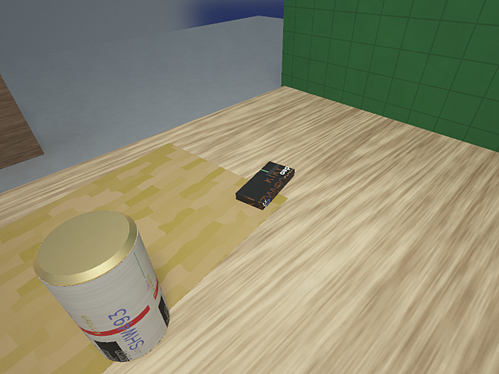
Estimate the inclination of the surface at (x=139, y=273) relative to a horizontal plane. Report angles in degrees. 90°
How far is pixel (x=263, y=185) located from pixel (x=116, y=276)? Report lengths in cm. 26 centimetres
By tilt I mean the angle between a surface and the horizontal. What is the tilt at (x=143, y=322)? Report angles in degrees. 90°
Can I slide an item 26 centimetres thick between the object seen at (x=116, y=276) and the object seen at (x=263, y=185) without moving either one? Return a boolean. False
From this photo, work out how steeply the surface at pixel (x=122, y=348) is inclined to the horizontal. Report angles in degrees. 90°
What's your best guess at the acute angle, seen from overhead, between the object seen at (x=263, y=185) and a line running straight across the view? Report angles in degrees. 57°
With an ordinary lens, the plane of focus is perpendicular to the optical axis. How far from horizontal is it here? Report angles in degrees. 52°
